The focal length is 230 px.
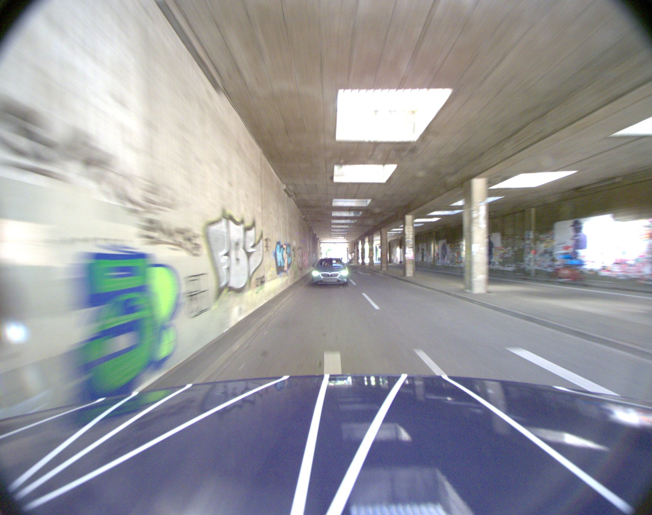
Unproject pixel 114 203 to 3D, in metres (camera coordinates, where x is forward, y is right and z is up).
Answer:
(2.27, -2.11, 0.56)

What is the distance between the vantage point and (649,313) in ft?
20.5

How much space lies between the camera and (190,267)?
352cm

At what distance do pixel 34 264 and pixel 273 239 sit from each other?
281 inches

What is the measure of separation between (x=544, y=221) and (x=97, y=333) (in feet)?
65.8

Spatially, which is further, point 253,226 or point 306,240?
point 306,240

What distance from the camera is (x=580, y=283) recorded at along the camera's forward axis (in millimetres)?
10385

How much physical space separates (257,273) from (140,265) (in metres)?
4.08

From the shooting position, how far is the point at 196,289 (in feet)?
12.0

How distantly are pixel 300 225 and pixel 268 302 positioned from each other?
9.74 meters

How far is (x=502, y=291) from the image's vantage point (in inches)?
400

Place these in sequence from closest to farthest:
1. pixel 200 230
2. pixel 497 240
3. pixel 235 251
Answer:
pixel 200 230 < pixel 235 251 < pixel 497 240

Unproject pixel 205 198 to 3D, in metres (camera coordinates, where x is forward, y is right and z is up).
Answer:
(4.01, -2.13, 1.07)

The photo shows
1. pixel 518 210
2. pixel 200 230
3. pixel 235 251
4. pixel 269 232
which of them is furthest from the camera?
pixel 518 210

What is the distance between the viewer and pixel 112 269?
88.7 inches

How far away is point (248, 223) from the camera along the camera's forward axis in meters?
6.08

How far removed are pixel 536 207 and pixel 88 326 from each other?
20.2 metres

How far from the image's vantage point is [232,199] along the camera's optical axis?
5027mm

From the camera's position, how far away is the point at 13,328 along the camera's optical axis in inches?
60.8

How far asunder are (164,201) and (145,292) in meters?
1.19

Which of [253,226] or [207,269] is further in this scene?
[253,226]

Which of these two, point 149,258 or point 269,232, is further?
point 269,232

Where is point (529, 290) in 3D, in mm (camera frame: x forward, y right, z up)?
(10690, 9426, -1395)
